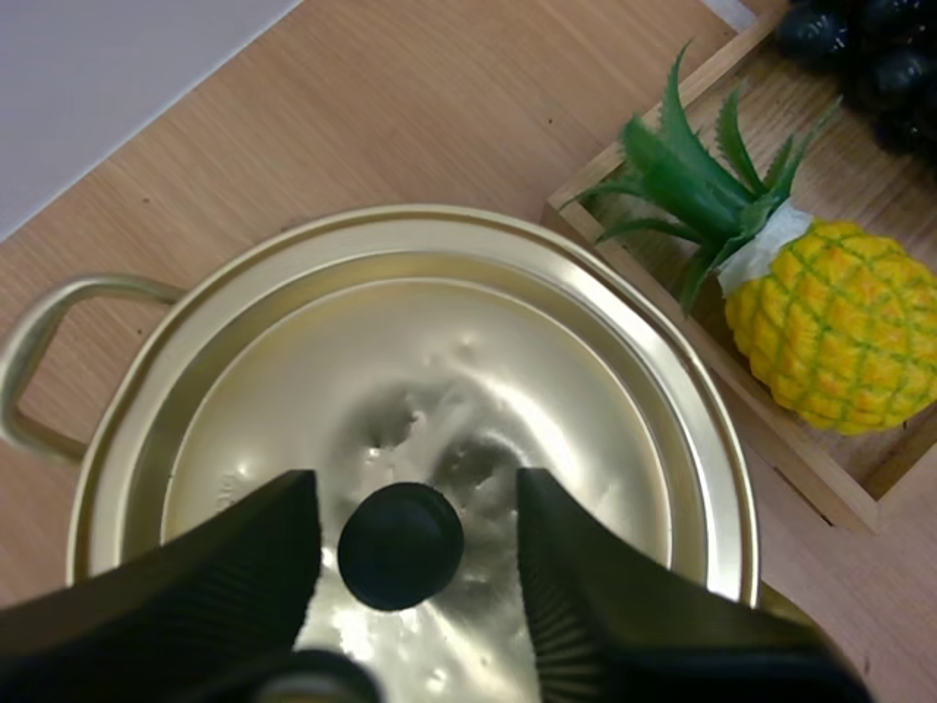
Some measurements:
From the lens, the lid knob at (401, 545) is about 11.6 cm away.
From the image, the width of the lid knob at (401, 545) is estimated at 2.7 cm.
